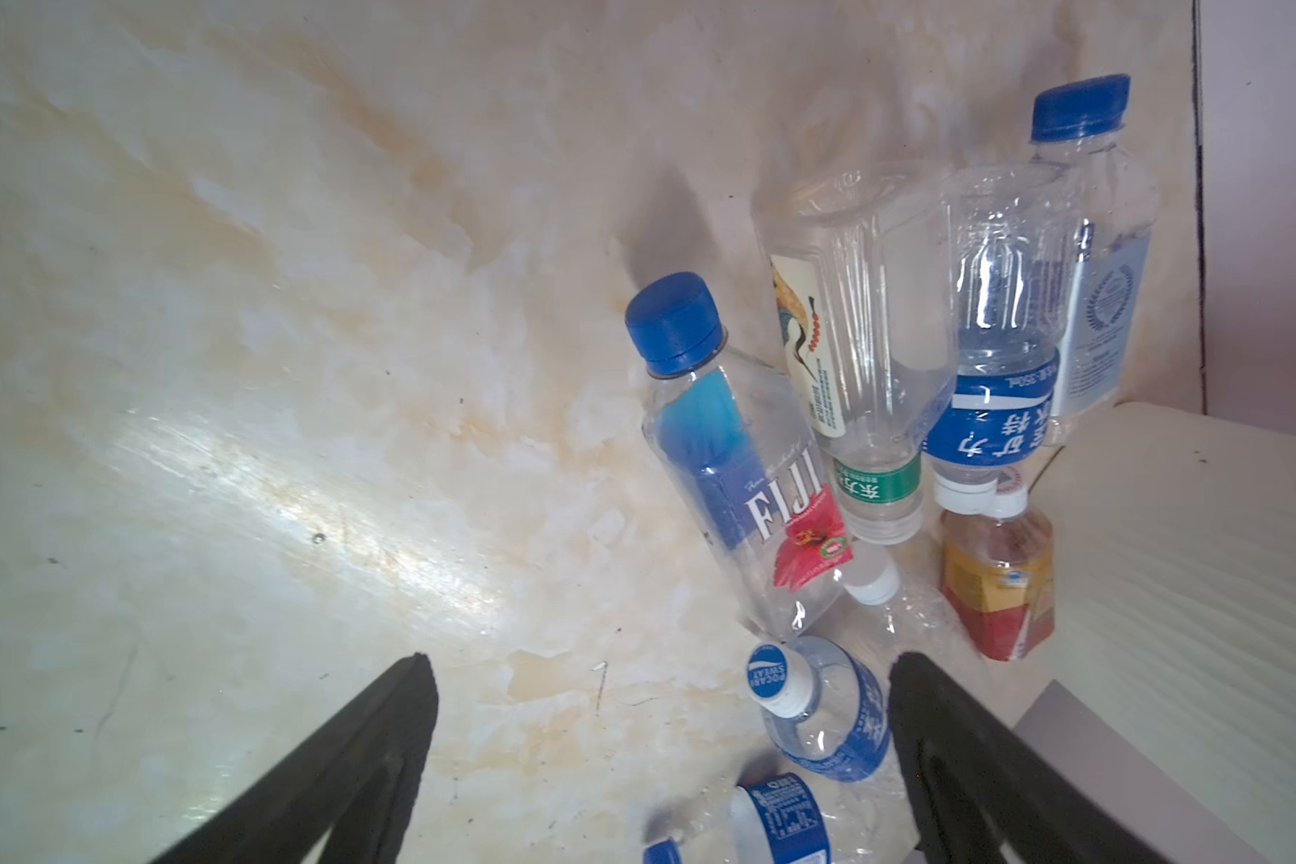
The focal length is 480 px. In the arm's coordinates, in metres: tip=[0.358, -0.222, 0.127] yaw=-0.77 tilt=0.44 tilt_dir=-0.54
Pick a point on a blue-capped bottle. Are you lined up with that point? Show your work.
Blue-capped bottle: pixel (729, 435)
Spot straight below the gripper: (530, 443)
Offset right in the image ≈ 0.062 m
Offset up in the image ≈ 0.012 m
Image right, in the arm's axes = (cos(yaw), sin(yaw)) = (cos(-0.77), sin(-0.77)) = (0.718, -0.696)
Image up, in the arm's axes = (-sin(yaw), cos(yaw)) = (0.696, 0.718)
Move = offset right · image right + offset up · image up = 0.062 · (0.718, -0.696) + 0.012 · (0.696, 0.718) = (0.053, -0.035) m
Goal = tip + move = (0.358, -0.222) + (0.053, -0.035) = (0.411, -0.257) m
Distance to move = √(0.053² + (-0.035)²) = 0.064 m
Lined up (within 0.02 m)? 0.064 ≥ 0.02, so no
